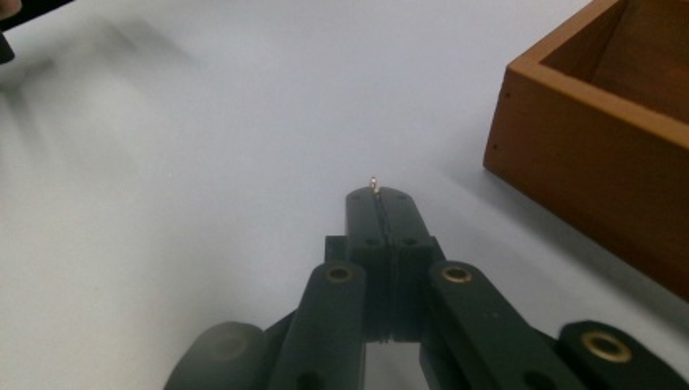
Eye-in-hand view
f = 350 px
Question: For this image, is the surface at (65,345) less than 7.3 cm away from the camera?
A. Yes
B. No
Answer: B

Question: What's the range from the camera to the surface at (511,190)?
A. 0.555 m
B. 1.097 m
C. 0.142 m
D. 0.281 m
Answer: C

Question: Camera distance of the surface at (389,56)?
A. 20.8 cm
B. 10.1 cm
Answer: A

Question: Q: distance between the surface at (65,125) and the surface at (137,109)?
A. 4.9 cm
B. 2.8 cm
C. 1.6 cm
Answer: A

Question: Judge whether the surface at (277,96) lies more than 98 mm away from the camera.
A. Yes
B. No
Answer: A

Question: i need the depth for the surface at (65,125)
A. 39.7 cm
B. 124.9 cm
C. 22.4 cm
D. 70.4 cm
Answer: C

